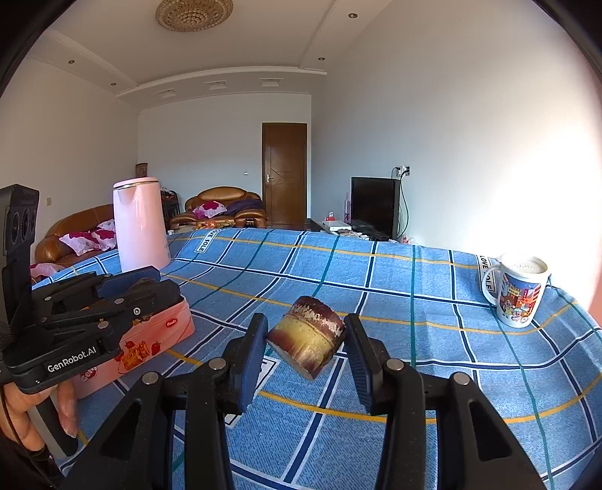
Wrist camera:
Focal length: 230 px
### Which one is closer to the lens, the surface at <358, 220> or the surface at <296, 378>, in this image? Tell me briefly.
the surface at <296, 378>

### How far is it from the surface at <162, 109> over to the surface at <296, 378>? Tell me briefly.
roughly 16.7 ft

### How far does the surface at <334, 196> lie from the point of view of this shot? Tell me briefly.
10.5 ft from the camera.

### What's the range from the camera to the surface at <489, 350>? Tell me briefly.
Roughly 0.7 ft.

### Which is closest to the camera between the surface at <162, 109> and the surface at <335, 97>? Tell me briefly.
The surface at <335, 97>.

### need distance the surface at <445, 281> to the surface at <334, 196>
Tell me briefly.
Close to 9.9 ft.

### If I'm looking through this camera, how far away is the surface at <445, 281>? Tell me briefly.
Depth: 1.1 ft.

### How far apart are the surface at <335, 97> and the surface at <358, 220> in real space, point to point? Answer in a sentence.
The distance is about 6.6 ft.

